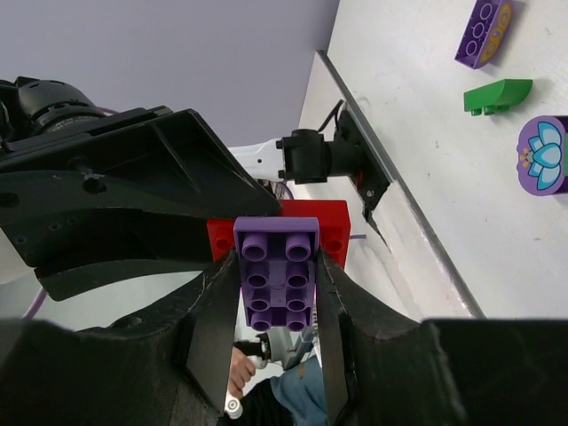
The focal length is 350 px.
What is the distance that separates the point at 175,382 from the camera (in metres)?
0.063

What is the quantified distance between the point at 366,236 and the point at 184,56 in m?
0.516

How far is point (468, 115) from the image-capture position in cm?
38.0

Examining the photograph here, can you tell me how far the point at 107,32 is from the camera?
2.109 ft

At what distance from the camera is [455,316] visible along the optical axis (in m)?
0.421

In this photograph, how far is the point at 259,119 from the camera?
878mm

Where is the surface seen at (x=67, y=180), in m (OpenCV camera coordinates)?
(-0.093, -0.013, 0.143)

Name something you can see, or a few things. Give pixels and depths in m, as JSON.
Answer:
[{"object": "purple brick", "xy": [278, 293], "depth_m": 0.152}]

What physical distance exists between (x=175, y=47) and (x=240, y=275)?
0.690 metres

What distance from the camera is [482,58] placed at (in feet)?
1.094

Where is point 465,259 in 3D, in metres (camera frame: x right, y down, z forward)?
(0.203, 0.056, 0.403)

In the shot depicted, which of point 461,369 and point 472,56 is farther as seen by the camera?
point 472,56

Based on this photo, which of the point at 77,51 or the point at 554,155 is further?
the point at 77,51

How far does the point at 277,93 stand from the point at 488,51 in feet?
1.842

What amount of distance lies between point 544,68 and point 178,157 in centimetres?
31.5

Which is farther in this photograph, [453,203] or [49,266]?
[453,203]

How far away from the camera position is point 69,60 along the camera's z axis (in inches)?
26.15

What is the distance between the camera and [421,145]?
1.517 feet
